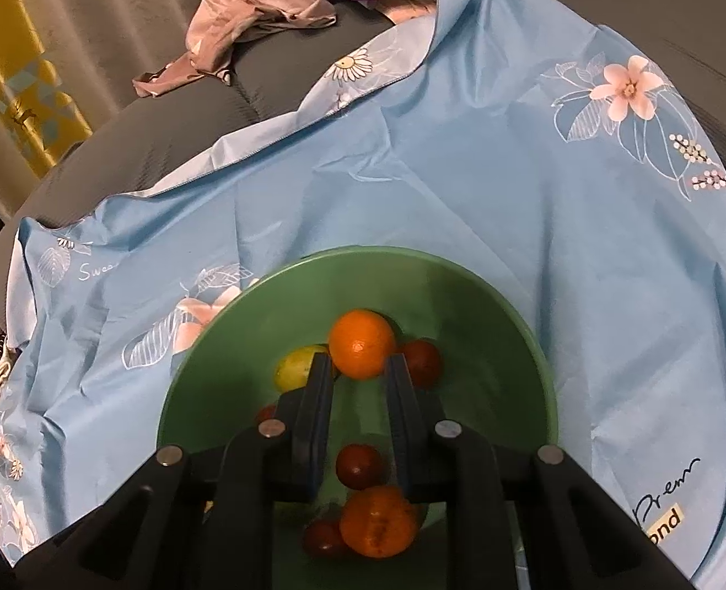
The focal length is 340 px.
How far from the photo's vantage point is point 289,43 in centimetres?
41.4

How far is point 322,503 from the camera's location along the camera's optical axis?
18.2cm

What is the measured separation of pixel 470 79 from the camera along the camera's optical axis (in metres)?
0.406

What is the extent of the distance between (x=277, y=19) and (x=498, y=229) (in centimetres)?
47.1

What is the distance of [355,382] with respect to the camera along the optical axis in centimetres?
22.5

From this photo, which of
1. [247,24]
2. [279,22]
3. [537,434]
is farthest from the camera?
[279,22]

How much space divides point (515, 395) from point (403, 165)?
29.5 centimetres

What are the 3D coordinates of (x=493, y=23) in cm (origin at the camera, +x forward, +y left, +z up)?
(36.1, -20.0, 40.8)

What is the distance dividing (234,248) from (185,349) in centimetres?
13.5

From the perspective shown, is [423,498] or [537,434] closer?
[423,498]

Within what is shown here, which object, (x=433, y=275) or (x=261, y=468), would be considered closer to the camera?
(x=261, y=468)

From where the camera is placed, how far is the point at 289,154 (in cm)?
45.6

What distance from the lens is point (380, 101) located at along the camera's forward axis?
0.405 m

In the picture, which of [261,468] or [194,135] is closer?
[261,468]

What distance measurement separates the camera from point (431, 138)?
15.33 inches

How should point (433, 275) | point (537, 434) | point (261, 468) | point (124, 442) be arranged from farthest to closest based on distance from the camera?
point (124, 442)
point (433, 275)
point (537, 434)
point (261, 468)

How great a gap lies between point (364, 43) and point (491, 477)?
56.4cm

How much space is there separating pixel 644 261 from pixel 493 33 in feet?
1.309

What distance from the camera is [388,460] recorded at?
0.187 metres

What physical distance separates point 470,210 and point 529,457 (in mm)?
263

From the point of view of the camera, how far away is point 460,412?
0.191m

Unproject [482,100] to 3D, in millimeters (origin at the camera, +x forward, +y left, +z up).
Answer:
(409, -175, 280)

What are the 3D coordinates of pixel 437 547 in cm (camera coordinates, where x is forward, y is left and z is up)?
(14.2, -4.0, -13.6)
